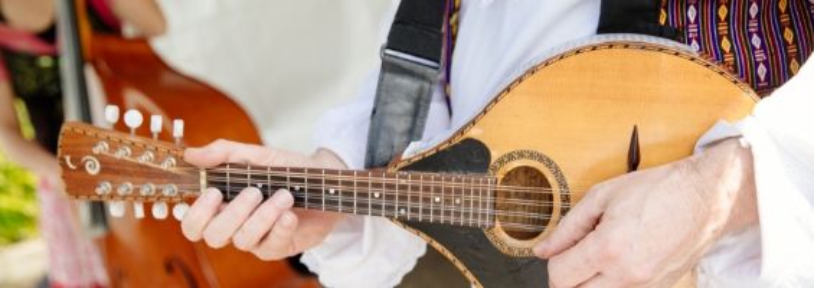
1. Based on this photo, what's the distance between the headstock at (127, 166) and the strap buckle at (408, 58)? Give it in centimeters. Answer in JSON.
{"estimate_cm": 27}
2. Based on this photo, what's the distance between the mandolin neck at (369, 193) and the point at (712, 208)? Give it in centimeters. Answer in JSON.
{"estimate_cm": 29}
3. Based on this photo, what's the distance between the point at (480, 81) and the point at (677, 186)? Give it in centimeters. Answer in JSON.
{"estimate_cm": 26}
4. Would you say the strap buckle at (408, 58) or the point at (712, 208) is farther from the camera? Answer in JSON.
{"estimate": "strap buckle at (408, 58)"}
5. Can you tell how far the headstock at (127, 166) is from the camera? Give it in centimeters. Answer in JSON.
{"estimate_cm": 127}
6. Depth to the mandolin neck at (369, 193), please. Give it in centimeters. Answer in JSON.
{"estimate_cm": 126}
